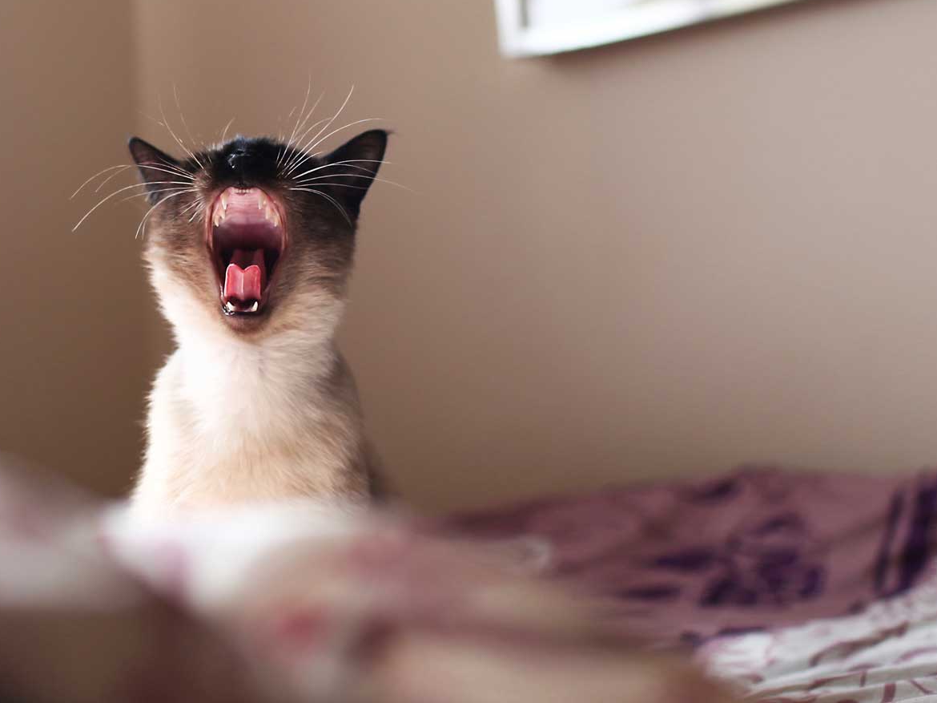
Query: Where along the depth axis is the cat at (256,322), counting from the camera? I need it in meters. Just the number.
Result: 0.72
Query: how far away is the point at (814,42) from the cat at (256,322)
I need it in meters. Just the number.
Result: 0.77
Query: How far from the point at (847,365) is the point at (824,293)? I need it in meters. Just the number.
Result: 0.06
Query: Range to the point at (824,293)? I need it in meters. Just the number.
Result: 1.33
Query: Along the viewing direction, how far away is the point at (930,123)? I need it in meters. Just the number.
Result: 1.29
